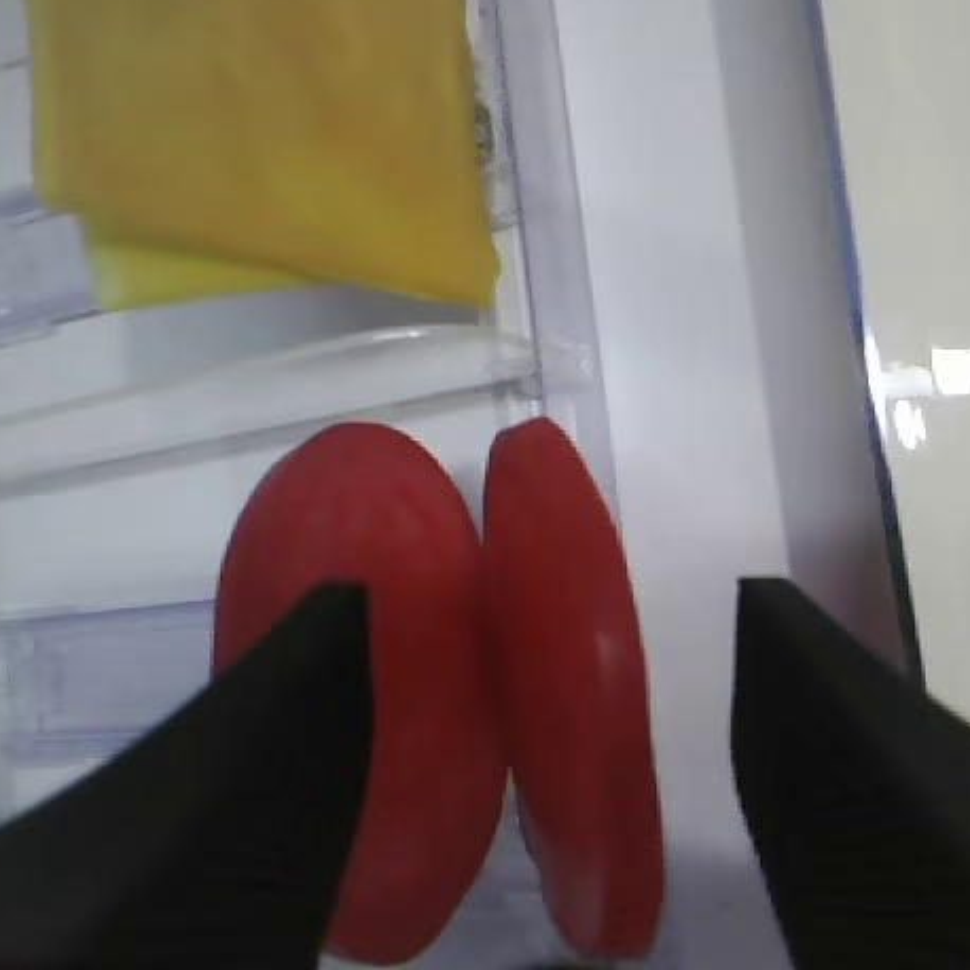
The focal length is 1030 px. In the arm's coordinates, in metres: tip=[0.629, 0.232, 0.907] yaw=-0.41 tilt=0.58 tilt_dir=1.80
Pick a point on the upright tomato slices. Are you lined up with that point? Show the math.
Upright tomato slices: pixel (441, 685)
Going straight down, the gripper lands at: (592, 636)
Error right in the picture ≈ -0.042 m
Error up in the picture ≈ -0.015 m
Picture right, in the arm's axes = (cos(yaw), sin(yaw)) = (cos(-0.41), sin(-0.41)) = (0.917, -0.399)
Picture up, in the arm's axes = (-sin(yaw), cos(yaw)) = (0.399, 0.917)
Move = error right × picture right + error up × picture up = -0.042 × (0.917, -0.399) + (-0.015) × (0.399, 0.917) = (-0.044, 0.003) m
Goal = tip + move = (0.629, 0.232) + (-0.044, 0.003) = (0.585, 0.235) m
Length of the move = √((-0.044)² + 0.003²) = 0.044 m
Lined up (within 0.02 m)? 0.044 ≥ 0.02, so no
